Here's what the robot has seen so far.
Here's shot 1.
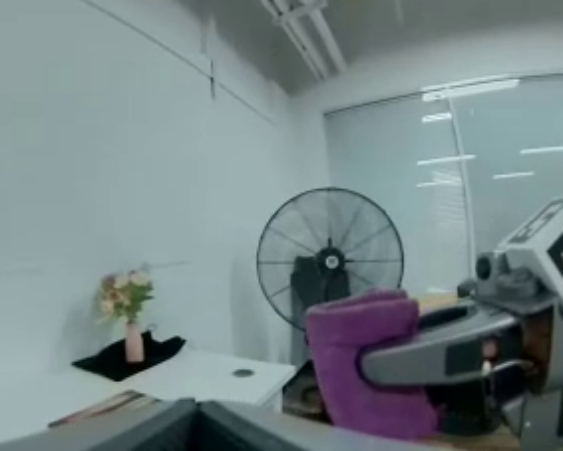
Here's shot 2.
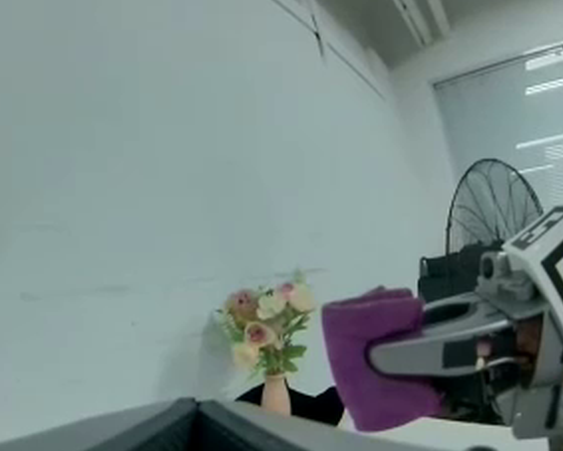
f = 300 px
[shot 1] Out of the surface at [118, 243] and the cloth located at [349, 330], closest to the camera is the cloth located at [349, 330].
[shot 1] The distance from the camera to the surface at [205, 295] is 1445 mm.
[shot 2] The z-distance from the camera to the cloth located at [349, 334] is 216 mm.
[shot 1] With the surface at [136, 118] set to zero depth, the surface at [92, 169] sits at -226 mm.
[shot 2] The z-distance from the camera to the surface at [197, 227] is 612 mm.
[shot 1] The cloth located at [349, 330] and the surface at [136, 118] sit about 1273 mm from each other.
